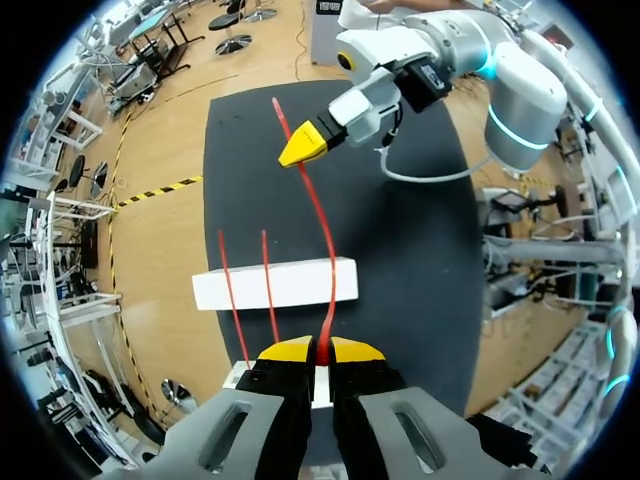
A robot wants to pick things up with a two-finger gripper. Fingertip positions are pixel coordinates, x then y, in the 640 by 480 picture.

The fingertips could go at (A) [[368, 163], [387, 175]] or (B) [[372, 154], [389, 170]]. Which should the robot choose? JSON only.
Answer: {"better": "B", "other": "misses"}

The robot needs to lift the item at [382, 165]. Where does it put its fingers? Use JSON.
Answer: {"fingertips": [[374, 155], [405, 181]]}

